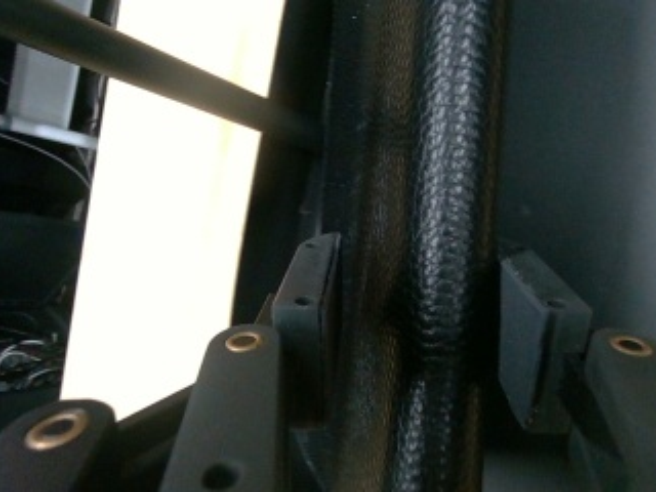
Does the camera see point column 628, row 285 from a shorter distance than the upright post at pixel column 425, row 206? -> No.
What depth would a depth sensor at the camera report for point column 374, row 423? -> Roughly 9 cm.
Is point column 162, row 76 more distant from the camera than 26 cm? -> No.
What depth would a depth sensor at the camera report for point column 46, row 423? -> I'd estimate 6 cm.
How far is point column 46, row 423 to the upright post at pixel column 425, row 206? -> I get 7 cm.
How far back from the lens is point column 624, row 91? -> It's 12 cm away.
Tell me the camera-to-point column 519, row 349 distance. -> 8 cm, roughly.
